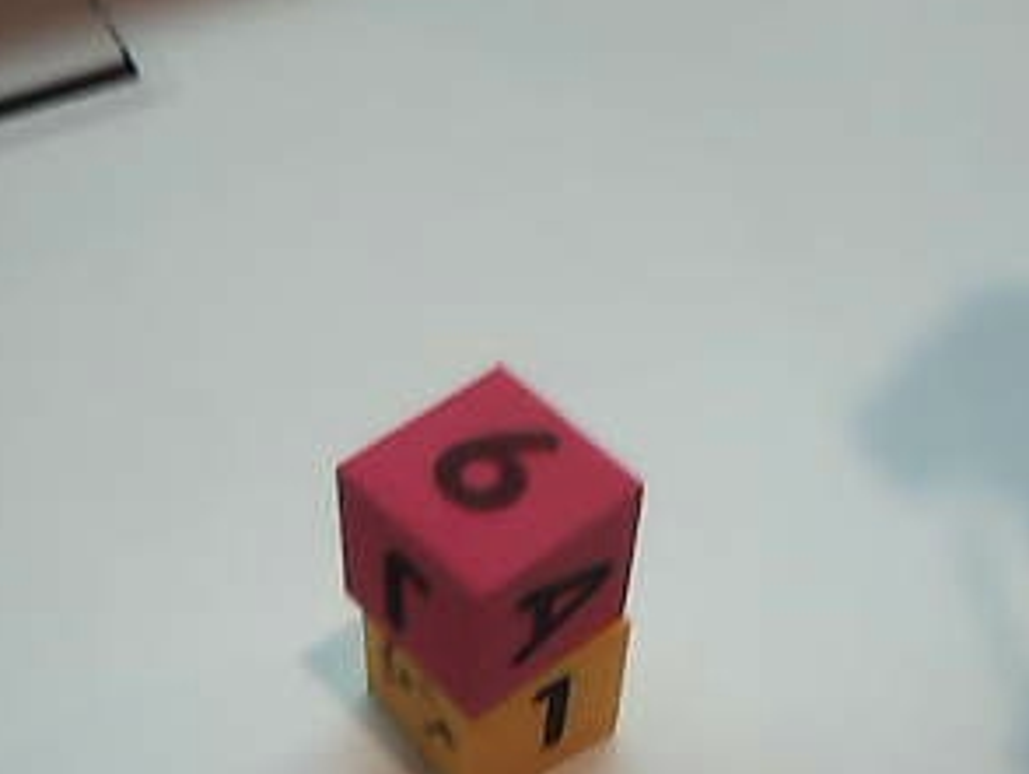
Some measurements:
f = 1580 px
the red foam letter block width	7.1 centimetres
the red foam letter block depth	35.7 centimetres
